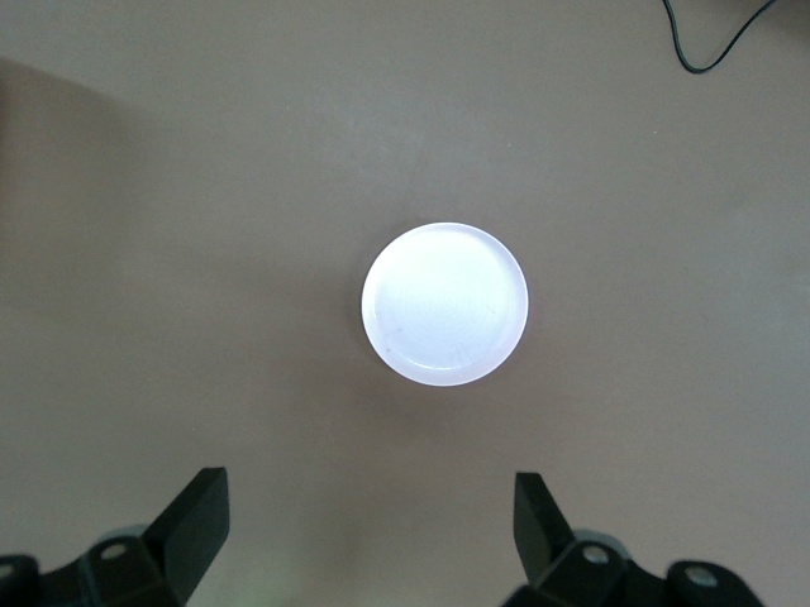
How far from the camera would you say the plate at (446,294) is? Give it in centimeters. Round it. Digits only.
56
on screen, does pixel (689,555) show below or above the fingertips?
Below.
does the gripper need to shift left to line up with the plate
No.
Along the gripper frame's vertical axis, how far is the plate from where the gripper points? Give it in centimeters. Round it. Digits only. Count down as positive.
-3
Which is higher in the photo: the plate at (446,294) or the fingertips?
The plate at (446,294).
